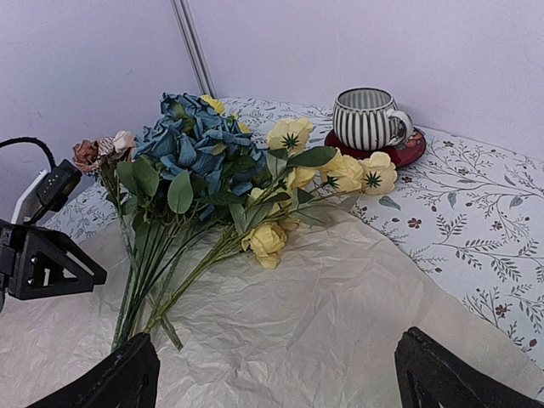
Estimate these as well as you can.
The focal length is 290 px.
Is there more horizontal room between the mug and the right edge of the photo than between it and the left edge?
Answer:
no
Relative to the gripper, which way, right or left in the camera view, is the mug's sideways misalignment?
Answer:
right
